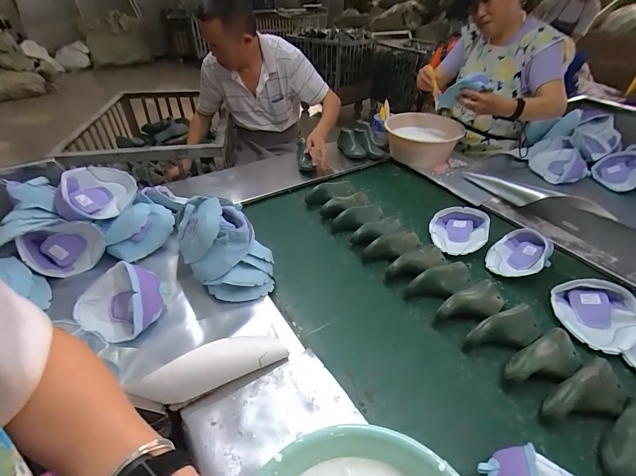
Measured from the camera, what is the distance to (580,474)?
50.2 centimetres

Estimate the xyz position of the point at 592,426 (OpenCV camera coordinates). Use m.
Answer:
(0.488, 0.336, 0.565)

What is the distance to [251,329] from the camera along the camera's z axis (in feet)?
2.189

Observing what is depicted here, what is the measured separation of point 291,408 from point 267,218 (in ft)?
2.017

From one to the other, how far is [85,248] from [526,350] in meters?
0.997

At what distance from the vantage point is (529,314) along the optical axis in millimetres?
699

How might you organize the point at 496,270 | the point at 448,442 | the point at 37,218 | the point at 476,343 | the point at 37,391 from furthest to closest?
the point at 496,270, the point at 37,218, the point at 476,343, the point at 448,442, the point at 37,391

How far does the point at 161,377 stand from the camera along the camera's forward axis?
491mm

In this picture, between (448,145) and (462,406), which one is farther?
(448,145)

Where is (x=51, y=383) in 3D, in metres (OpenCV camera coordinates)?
(-0.245, 0.134, 0.291)

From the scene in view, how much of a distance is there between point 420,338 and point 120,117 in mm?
1775

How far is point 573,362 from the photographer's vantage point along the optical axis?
62.1 cm

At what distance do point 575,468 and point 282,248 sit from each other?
0.724 meters

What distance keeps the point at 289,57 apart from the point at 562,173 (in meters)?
1.165

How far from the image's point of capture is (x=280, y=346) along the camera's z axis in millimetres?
611

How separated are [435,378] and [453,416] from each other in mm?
72

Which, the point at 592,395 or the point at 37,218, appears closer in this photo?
the point at 592,395

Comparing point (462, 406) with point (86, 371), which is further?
point (462, 406)

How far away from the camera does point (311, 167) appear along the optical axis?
1.189m

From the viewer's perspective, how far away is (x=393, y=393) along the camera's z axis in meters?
0.593

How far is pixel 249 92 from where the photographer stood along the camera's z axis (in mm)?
1290

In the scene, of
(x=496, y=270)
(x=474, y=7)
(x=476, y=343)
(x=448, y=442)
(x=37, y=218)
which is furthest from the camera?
(x=474, y=7)

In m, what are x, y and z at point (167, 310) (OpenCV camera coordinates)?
(-0.327, 0.158, 0.693)
